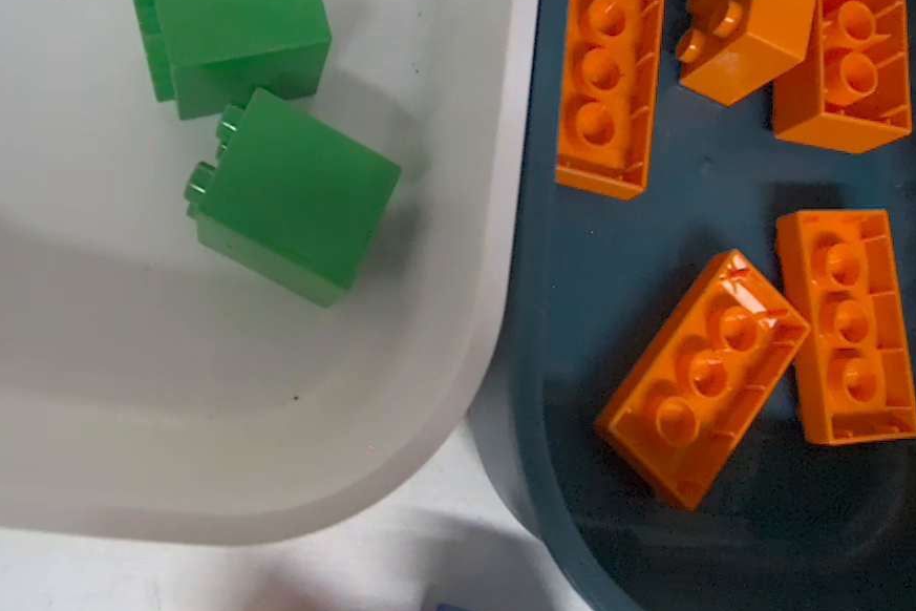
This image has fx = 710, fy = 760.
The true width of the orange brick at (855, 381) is 30 mm.
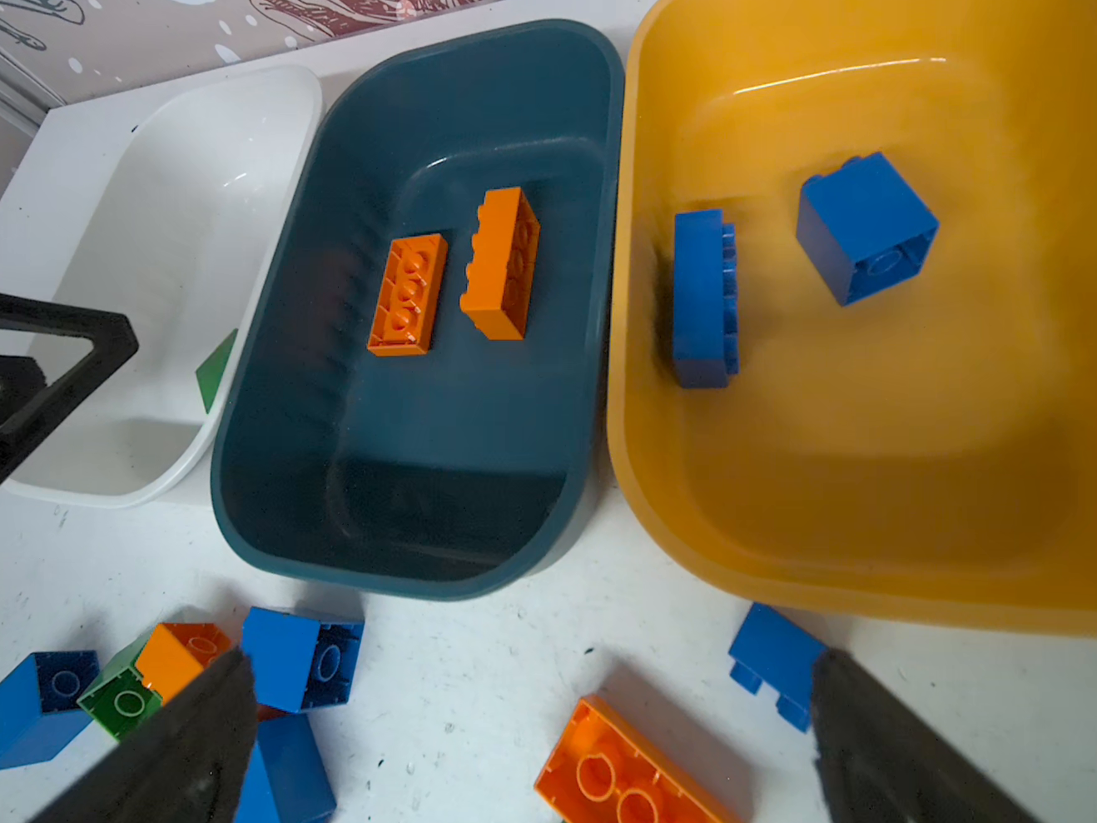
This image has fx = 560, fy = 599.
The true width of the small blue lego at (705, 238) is 24 mm.
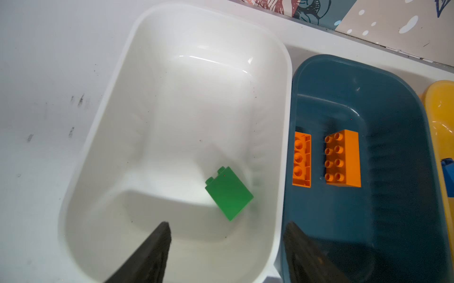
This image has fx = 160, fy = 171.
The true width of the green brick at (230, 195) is 40 mm.
